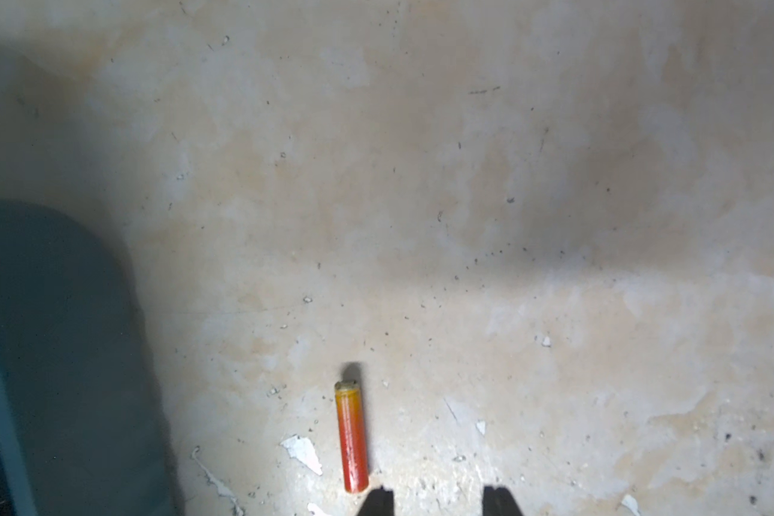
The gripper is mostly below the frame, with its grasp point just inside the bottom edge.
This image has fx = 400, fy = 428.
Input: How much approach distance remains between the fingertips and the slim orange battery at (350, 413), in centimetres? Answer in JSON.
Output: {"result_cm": 6}
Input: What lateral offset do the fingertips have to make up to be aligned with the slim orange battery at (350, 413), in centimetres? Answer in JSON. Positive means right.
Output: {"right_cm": -3}
